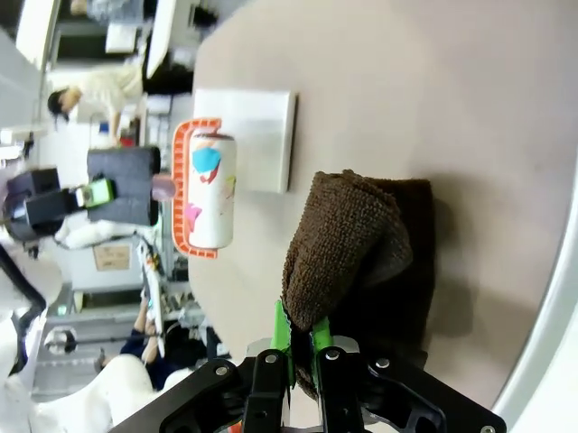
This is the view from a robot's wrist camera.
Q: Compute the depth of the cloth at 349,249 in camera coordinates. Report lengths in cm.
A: I'd estimate 12.3cm.
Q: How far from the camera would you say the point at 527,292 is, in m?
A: Approximately 0.151m.
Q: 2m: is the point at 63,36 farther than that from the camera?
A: yes
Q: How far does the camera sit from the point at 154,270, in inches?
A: Roughly 85.6in.
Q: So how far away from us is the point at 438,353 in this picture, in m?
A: The point at 438,353 sits about 0.205m away.
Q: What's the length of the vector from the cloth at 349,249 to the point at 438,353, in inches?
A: About 5.6in.
